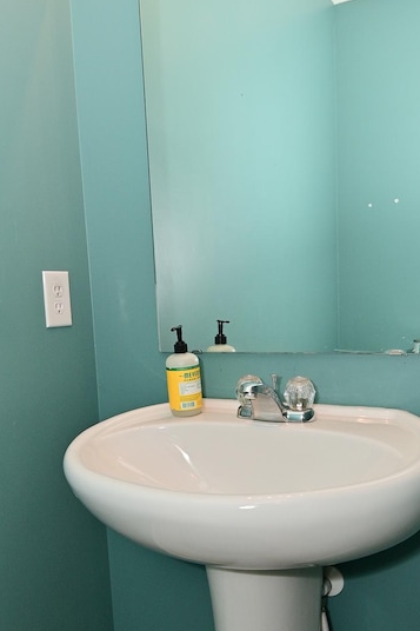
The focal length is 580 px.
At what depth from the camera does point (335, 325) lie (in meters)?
1.11

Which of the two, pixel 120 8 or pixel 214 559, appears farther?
pixel 120 8

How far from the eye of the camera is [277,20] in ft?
4.12

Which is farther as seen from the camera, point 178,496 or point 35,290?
point 35,290

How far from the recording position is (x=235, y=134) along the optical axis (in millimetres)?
1280

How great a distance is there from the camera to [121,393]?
134cm

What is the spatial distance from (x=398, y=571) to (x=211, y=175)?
0.87 m

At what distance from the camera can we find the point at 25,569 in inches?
45.2

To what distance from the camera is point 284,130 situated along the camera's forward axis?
1.24m

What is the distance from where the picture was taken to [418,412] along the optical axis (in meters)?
1.03

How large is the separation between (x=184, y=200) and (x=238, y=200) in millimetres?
117

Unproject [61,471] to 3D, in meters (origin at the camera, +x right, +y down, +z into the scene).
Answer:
(-0.34, 0.35, 1.26)

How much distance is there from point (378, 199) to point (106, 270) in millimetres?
598

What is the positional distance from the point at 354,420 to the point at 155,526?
0.47m

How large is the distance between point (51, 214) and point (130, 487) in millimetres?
719

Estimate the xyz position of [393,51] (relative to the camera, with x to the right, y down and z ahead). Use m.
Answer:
(0.30, -0.44, 1.07)

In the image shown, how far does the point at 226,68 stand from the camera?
129cm

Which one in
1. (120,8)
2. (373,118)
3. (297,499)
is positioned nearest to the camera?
(297,499)

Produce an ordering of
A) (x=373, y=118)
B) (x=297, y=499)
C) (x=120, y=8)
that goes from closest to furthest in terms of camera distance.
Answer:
(x=297, y=499) → (x=373, y=118) → (x=120, y=8)

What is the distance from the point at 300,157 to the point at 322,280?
0.25m

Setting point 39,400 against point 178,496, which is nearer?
point 178,496

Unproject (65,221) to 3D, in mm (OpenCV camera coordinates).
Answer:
(-323, -203, 1295)

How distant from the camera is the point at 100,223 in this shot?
134cm
